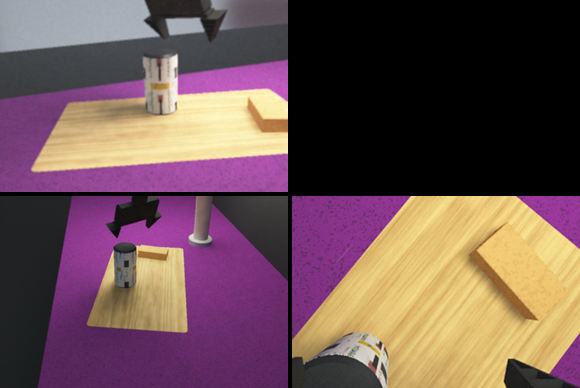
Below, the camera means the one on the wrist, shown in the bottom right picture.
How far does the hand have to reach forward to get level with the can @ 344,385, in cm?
1.4 centimetres.
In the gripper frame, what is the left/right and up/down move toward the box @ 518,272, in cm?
Right: 11.9 centimetres and up: 1.1 centimetres.
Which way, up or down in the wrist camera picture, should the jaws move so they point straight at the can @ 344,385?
Down.
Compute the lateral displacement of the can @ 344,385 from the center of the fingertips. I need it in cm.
Left: 3.7 centimetres.
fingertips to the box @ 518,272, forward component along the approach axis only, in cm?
14.2 centimetres.
